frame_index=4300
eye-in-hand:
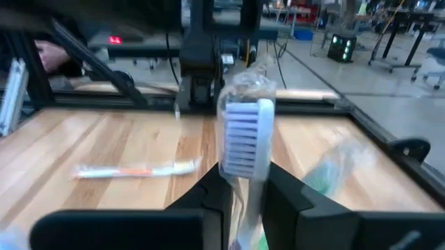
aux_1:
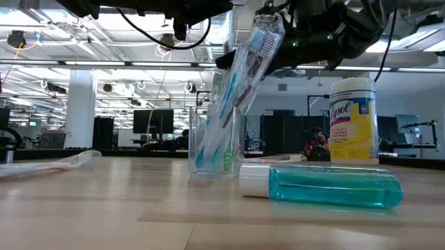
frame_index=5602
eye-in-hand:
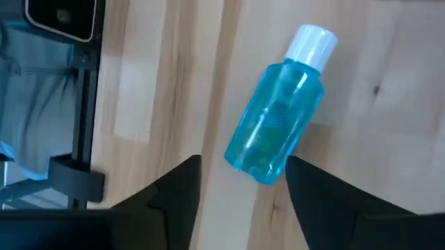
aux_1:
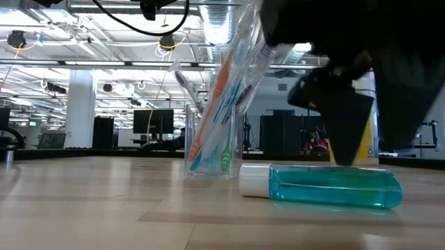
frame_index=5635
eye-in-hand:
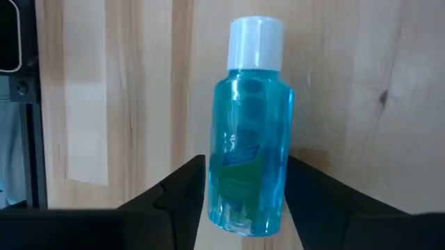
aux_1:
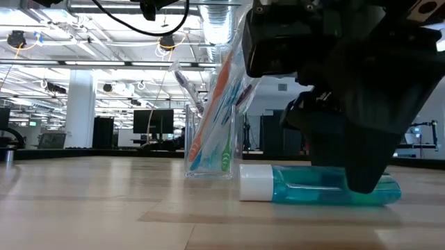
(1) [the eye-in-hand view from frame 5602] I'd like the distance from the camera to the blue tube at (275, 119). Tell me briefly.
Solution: Depth: 4.8 in.
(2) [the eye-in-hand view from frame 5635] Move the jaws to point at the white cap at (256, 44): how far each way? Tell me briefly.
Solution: Roughly 0.1 in right and 2.1 in up.
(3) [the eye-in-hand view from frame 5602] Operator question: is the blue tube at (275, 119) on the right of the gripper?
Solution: Yes.
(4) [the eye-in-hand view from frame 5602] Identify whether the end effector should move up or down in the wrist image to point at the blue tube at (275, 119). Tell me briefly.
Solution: The gripper should go up.
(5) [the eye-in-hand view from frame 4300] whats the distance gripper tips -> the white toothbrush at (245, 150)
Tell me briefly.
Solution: Roughly 1.2 in.
